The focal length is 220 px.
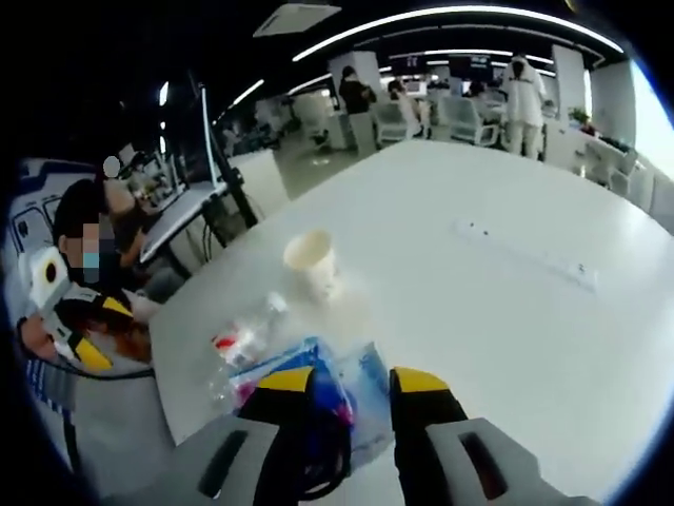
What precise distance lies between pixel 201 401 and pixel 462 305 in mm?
382

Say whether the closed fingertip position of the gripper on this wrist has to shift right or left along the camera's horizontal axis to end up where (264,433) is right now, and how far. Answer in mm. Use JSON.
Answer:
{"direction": "left", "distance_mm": 37}

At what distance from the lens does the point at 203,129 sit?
340 mm

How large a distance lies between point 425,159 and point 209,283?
2.370 feet

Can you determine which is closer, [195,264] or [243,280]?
[243,280]

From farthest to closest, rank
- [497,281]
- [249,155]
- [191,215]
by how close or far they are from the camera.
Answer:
[249,155] > [191,215] > [497,281]

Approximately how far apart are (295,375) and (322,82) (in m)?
4.96

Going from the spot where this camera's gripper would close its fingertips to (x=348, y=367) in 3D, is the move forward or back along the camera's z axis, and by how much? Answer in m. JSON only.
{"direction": "forward", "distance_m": 0.101}

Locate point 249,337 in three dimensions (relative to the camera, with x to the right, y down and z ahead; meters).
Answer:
(-0.119, 0.090, 0.240)

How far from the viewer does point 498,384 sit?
0.17 meters

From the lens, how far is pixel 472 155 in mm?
624

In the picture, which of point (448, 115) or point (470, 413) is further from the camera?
point (448, 115)

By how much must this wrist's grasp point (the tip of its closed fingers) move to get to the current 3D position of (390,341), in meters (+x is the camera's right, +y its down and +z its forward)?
(0.038, 0.035, 0.118)

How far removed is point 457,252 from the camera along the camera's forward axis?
1.053 ft

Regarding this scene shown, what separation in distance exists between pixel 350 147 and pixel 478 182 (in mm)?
3580

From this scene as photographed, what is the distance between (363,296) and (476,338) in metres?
0.16

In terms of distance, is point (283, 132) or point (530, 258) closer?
point (530, 258)

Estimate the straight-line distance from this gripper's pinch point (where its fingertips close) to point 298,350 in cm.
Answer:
13.7

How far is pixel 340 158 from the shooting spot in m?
3.27

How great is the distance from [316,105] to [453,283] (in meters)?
4.52

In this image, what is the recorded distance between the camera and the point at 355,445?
6.19 inches

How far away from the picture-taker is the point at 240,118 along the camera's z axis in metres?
3.57

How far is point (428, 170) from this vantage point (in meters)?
0.58

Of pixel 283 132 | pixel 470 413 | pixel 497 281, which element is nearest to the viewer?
pixel 470 413

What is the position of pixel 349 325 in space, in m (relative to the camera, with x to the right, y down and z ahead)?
(0.002, 0.078, 0.276)

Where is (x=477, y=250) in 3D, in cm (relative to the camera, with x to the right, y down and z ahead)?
(20.7, -2.1, 31.3)

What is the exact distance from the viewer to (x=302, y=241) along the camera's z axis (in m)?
0.30
